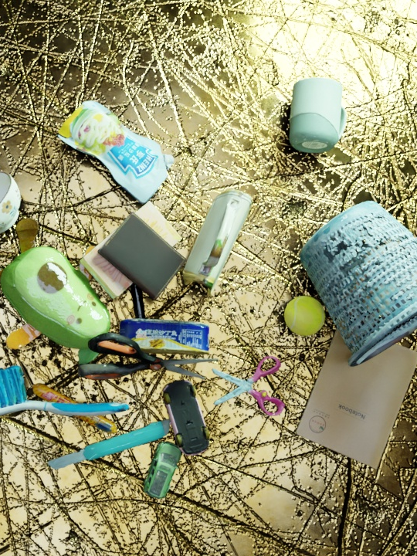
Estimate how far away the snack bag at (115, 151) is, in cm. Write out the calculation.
Edges: (72, 112), (162, 183)
Actual size across the view ≈ 19.3 cm
Size in the image = √((162 - 72)² + (183 - 112)²) = 115 px
Focal length ≈ 710 px
Distance from the camera = focal length × actual size / size in the image = 710 × 19.3 / 115 = 119.2 cm
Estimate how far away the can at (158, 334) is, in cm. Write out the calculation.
Edges: (119, 332), (208, 337)
Actual size across the view ≈ 14.5 cm
Size in the image = √((208 - 119)² + (337 - 332)²) = 89 px
Distance from the camera = focal length × actual size / size in the image = 710 × 14.5 / 89 = 115.7 cm
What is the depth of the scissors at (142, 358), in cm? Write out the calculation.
Edges: (79, 374), (201, 375)
Actual size across the view ≈ 19.2 cm
Size in the image = √((201 - 79)² + (375 - 374)²) = 122 px
Distance from the camera = focal length × actual size / size in the image = 710 × 19.2 / 122 = 111.7 cm
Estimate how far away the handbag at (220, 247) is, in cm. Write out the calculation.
Edges: (237, 191), (196, 282)
Actual size across the view ≈ 15.8 cm
Size in the image = √((237 - 196)² + (282 - 191)²) = 100 px
Distance from the camera = focal length × actual size / size in the image = 710 × 15.8 / 100 = 112.2 cm
